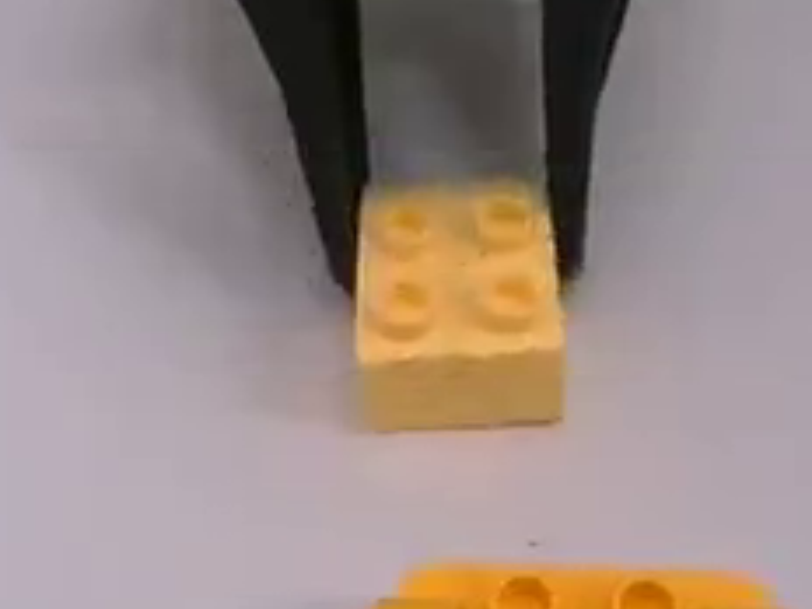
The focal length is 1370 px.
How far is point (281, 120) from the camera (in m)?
0.271
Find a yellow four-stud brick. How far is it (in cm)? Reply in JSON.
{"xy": [463, 362], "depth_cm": 21.2}
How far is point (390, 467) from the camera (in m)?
0.219
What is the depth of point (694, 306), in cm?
24.4
